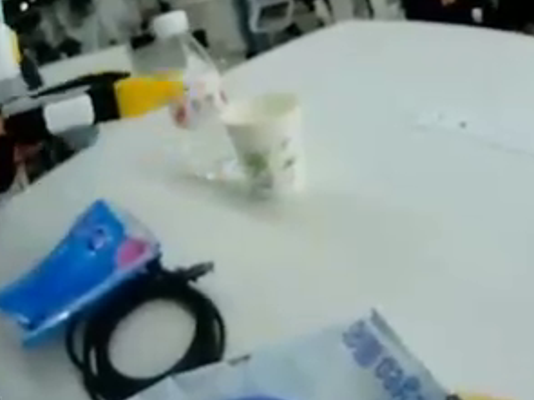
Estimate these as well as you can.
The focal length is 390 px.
Input: Find the true width of the paper cup. Report lengths in millimetres.
Output: around 57 mm
Input: Report the point-to-point distance between the blue pouch @ (109, 248) and the paper cup @ (267, 131). Report lengths in millimetres.
Output: around 159 mm
Input: Estimate the distance from the camera to the bottle. Report lengths in millimetres.
Output: around 332 mm
